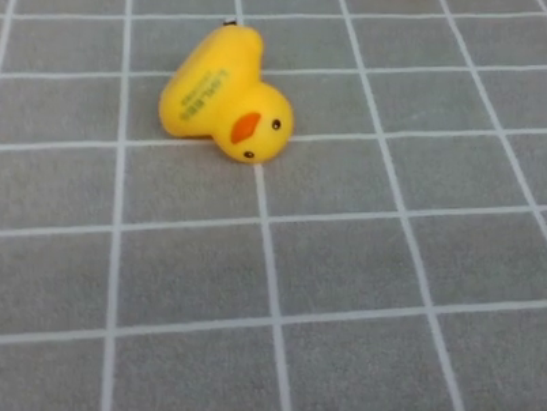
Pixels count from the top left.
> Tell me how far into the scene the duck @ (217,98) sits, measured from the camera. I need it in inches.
about 11.5 inches
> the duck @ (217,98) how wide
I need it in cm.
about 4.4 centimetres
